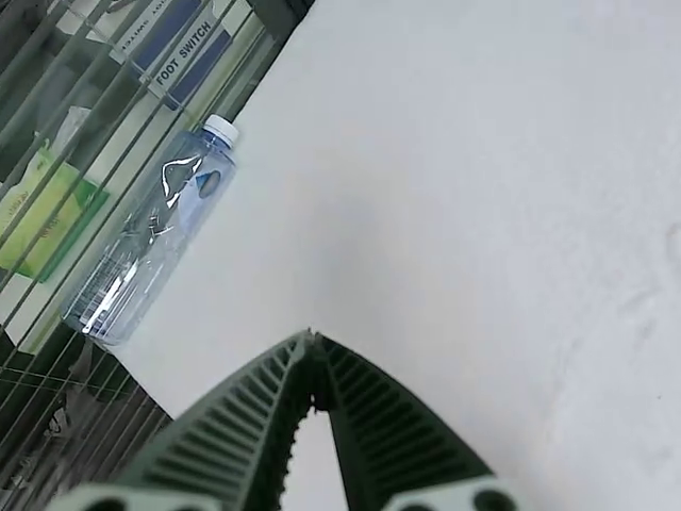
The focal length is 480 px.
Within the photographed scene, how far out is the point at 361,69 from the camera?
46.0 centimetres

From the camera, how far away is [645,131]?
315mm

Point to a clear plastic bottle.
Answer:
[161,228]

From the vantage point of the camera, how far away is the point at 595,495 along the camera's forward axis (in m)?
0.251

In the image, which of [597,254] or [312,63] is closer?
[597,254]

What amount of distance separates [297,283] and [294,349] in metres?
0.273

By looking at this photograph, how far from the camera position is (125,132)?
505 millimetres

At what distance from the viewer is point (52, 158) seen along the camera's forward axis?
47.2cm

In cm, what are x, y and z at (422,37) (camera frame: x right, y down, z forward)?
(7.4, -19.8, 44.0)

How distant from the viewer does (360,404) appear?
10.4 cm

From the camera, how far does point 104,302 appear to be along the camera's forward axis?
1.385 feet

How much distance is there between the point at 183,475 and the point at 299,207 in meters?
0.352

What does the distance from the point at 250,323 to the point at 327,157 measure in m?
0.162

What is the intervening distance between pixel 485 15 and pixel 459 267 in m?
0.234

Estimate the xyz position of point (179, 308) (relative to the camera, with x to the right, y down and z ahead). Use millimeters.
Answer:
(-149, 49, 443)

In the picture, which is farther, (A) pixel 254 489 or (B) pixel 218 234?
(B) pixel 218 234

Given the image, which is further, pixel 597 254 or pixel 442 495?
pixel 597 254

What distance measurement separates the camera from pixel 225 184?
480 mm
